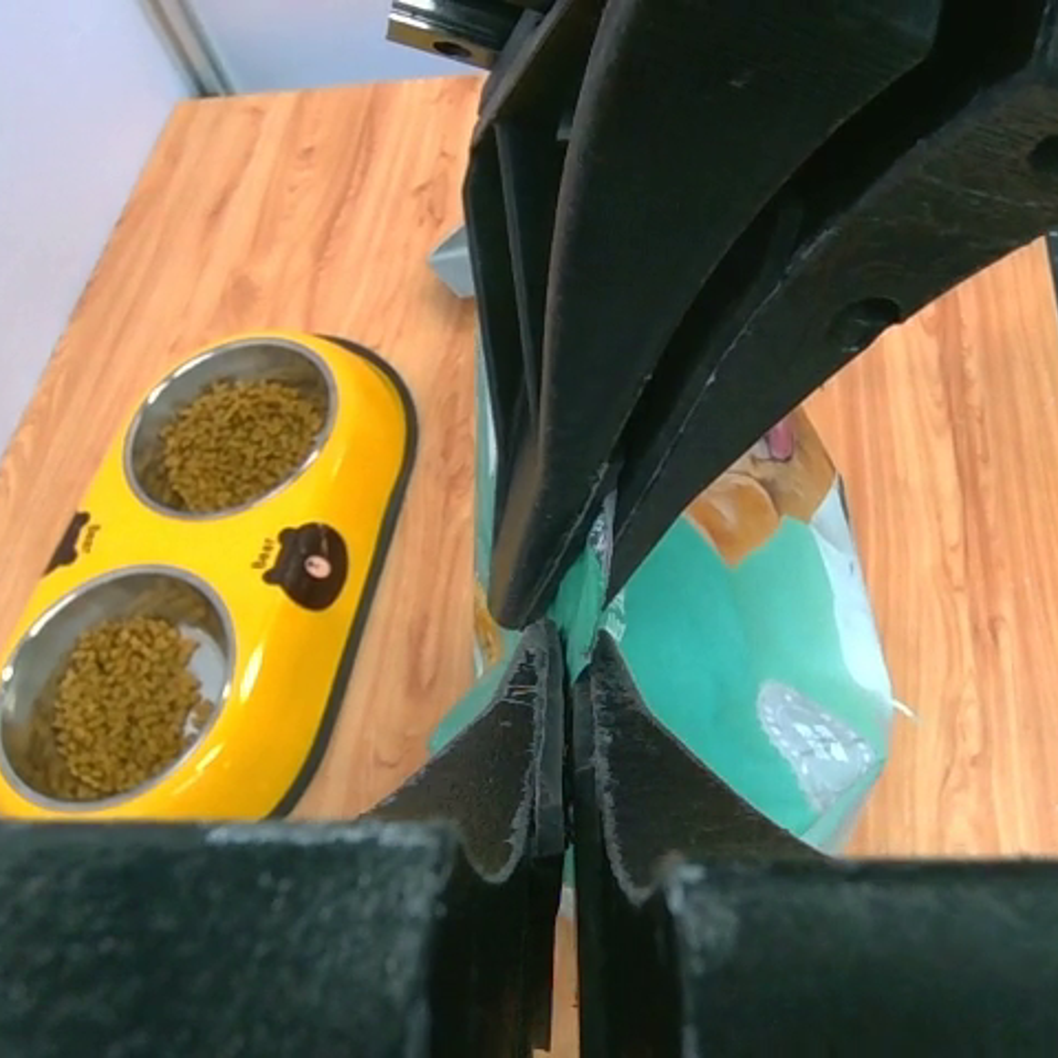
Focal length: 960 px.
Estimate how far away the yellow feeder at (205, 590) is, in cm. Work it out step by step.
True size ≈ 18.6 cm
Edges: (61, 546), (358, 637)
Size in the image = √((358 − 61)² + (637 − 546)²) = 311 px
Depth = focal length × true size / size in the image = 960 × 18.6 / 311 = 57.4 cm
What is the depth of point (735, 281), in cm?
10.9
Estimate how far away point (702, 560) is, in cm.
23.6
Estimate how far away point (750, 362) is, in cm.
11.5
